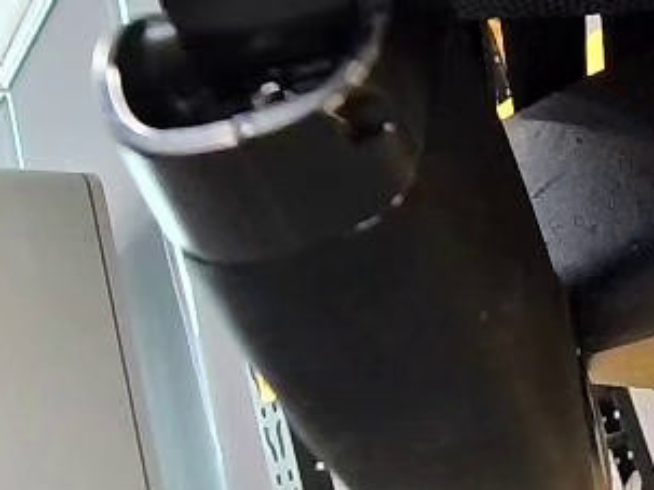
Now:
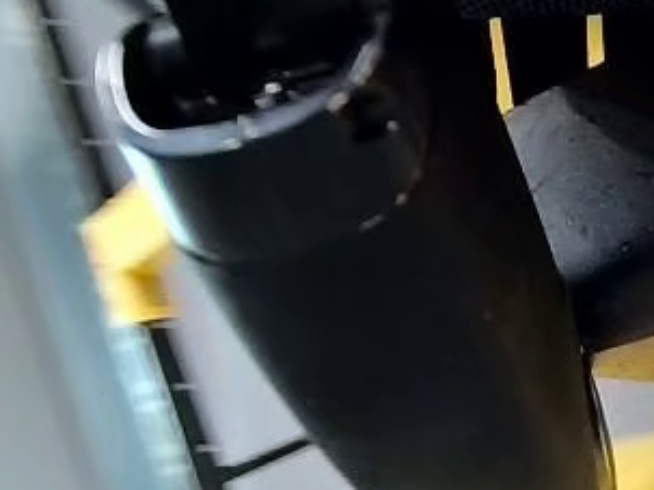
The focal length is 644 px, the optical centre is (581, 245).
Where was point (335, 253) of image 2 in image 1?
on the gripper
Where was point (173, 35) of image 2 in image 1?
on the gripper
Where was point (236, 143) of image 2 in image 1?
on the gripper
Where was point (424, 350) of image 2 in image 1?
on the gripper
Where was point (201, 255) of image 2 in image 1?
on the gripper
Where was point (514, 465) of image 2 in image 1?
on the gripper
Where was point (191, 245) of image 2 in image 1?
on the gripper
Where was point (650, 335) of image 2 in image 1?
on the gripper
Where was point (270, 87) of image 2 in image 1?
on the gripper
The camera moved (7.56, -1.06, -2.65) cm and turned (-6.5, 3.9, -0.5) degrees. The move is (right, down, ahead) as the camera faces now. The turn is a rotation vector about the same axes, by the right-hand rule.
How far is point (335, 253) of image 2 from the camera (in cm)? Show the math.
Match in image 1: it moves with the camera, so can't triangulate
Depth by eye ≈ 5.9 cm
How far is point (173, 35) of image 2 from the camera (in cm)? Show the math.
Match in image 1: it moves with the camera, so can't triangulate
Depth by eye ≈ 5.7 cm
